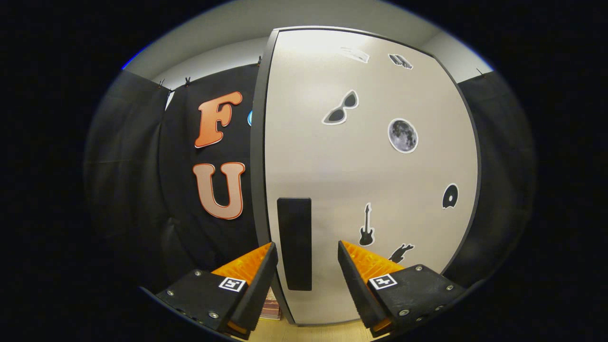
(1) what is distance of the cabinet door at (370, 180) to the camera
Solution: 15.3 cm.
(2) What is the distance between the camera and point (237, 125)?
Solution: 62.8 cm.
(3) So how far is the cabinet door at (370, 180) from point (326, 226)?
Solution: 7.5 cm.
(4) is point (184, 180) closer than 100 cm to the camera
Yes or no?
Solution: Yes.
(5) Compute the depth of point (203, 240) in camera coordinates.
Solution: 65.7 cm.
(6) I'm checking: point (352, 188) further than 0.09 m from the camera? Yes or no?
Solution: Yes.
